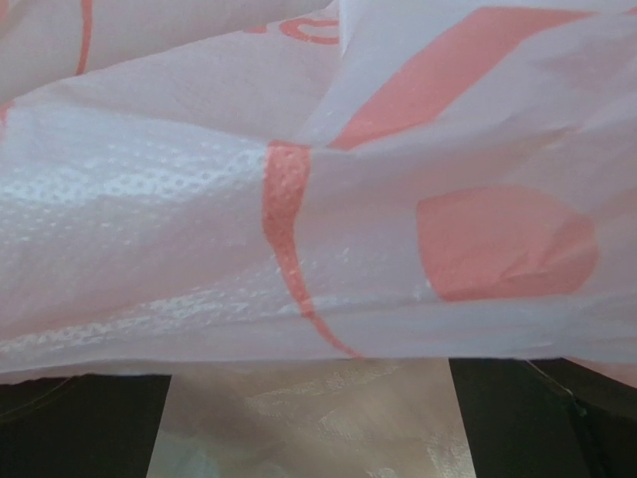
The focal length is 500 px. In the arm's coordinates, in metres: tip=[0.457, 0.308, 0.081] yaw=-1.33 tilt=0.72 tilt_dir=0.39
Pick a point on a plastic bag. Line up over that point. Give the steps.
Plastic bag: pixel (450, 171)
Spot straight below the gripper: (309, 318)
Error right in the picture: about 0.043 m
Error up in the picture: about 0.043 m
Picture right, in the arm's axes = (cos(yaw), sin(yaw)) = (cos(-1.33), sin(-1.33)) = (0.238, -0.971)
Picture up, in the arm's axes = (-sin(yaw), cos(yaw)) = (0.971, 0.238)
Move = error right * picture right + error up * picture up = 0.043 * (0.238, -0.971) + 0.043 * (0.971, 0.238) = (0.052, -0.032) m
New position = tip + move = (0.457, 0.308) + (0.052, -0.032) = (0.509, 0.276) m
Distance to move = sqrt(0.052^2 + (-0.032)^2) = 0.061 m
Lined up to begin with (within 0.02 m)? 0.061 >= 0.02, so no
